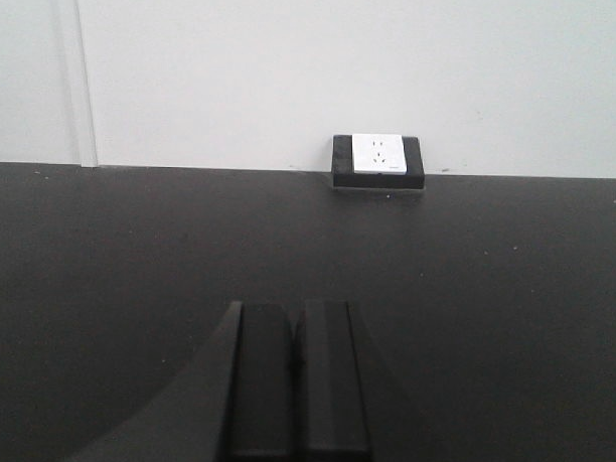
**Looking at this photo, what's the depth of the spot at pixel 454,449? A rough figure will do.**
34 centimetres

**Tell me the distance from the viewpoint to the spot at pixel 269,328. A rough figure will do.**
11 centimetres

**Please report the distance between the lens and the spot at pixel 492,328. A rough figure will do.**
46 centimetres

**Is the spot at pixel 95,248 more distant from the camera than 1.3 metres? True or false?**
false

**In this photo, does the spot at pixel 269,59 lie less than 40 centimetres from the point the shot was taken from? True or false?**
false

